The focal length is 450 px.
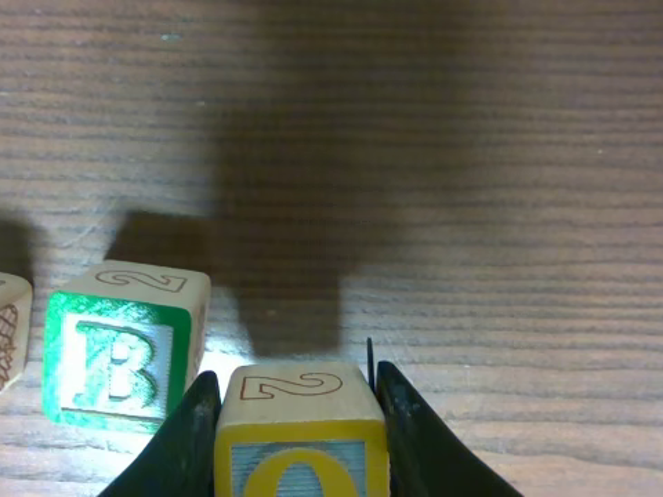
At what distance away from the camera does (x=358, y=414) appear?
78 millimetres

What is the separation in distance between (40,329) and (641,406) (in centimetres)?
17.9

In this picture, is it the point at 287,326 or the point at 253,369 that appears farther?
the point at 287,326

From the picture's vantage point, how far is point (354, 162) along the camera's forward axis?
0.12 m

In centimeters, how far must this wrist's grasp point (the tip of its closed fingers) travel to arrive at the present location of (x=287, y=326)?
3.4

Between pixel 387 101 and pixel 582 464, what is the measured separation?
12.6cm

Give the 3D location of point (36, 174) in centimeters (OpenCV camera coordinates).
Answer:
(-7.7, -1.9, 10.9)

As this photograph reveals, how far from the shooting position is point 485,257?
130 millimetres

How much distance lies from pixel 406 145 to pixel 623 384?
0.323ft

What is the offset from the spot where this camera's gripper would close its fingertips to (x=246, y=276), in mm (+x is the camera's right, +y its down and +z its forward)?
(-14, -27, 27)

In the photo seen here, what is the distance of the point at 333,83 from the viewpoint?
11.5 centimetres

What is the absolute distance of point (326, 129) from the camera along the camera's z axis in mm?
117

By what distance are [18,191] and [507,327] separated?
140mm

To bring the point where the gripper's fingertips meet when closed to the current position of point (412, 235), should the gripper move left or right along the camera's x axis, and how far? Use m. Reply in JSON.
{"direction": "right", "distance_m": 0.031}

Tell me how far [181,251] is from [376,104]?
65 millimetres

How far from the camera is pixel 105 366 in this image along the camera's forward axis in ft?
0.30

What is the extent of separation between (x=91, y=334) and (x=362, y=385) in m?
0.06

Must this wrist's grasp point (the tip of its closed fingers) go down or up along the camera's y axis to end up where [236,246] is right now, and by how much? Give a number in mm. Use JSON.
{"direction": "up", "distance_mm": 35}

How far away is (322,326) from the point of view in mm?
127

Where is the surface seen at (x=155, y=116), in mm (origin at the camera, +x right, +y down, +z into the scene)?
(-45, -34, 111)

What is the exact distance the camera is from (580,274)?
134mm

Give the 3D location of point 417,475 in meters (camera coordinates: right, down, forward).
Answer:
(0.013, 0.034, 0.068)

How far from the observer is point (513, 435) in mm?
142
